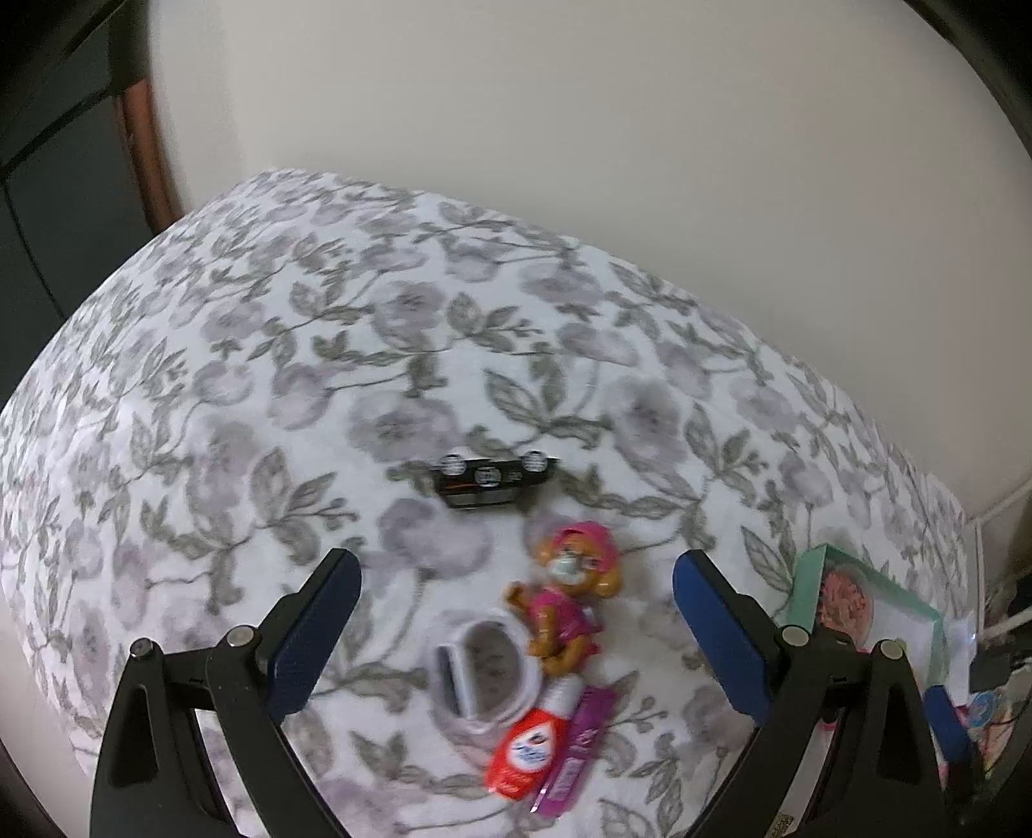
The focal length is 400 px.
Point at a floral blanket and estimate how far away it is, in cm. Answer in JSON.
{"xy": [249, 403], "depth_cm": 24.1}
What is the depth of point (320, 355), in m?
0.269
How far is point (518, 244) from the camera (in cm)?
36.3
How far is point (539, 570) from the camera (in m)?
0.212
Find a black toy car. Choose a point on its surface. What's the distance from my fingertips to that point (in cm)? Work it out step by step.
Where the fingertips would meet: at (513, 545), depth ~ 13.1 cm
Black toy car: at (467, 484), depth ~ 20.4 cm
Ahead = object depth - fingertip depth = 20.4 - 13.1 = 7.3 cm
Right of the fingertips ~ -2.4 cm
Down from the fingertips ~ -1.3 cm
Total distance = sqrt(ahead**2 + right**2 + down**2) = sqrt(7.3**2 + (-2.4)**2 + (-1.3)**2) = 7.8 cm
